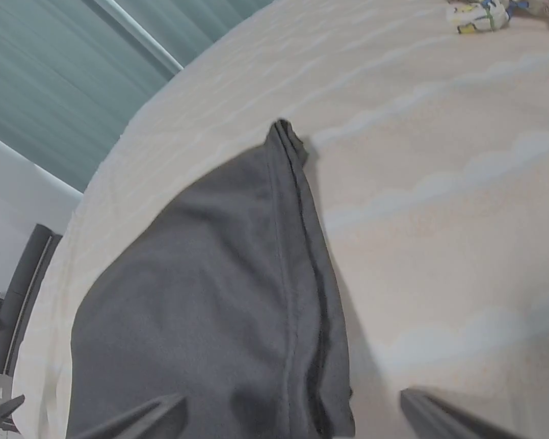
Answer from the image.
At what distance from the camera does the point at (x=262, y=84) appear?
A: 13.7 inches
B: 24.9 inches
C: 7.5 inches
A
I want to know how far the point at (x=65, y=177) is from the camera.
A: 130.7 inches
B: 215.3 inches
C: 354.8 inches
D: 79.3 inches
D
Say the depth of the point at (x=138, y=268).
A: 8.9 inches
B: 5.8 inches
A
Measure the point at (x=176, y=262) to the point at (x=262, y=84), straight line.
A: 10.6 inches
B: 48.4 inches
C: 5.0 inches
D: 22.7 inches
A
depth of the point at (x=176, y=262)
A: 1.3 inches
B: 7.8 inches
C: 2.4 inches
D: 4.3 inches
B
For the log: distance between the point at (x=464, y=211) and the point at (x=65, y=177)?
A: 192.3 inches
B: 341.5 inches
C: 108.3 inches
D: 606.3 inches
C
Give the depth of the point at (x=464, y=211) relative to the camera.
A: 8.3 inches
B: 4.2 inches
B
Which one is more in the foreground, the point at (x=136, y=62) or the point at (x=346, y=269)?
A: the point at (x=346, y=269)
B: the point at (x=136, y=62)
A
